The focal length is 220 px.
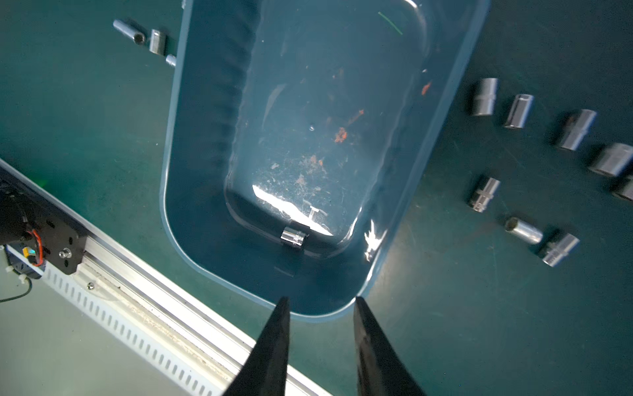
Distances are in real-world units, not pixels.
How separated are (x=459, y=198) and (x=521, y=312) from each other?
4.17 inches

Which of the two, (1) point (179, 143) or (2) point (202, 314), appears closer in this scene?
(1) point (179, 143)

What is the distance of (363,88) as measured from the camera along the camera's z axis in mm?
180

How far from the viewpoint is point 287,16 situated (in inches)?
7.17

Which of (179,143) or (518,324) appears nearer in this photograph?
(179,143)

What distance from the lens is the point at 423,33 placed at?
16.5cm

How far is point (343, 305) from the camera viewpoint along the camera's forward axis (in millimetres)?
150

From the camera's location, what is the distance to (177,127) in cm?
15.0

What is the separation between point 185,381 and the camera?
287mm

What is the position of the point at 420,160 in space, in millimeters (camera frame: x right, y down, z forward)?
(59, -16, 123)

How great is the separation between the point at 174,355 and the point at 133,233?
0.155 m

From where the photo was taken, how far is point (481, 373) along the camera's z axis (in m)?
0.204

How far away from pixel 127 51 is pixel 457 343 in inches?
16.17

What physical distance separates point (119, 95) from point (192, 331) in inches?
10.31

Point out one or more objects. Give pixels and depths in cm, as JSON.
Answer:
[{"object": "storage box", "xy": [202, 136], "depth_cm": 17.2}, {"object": "socket", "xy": [293, 237], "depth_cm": 20.5}]

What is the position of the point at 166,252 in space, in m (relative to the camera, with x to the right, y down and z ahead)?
(-0.171, 0.064, 0.256)

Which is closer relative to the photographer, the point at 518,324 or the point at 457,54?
the point at 457,54

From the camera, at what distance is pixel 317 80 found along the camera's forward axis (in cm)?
18.7
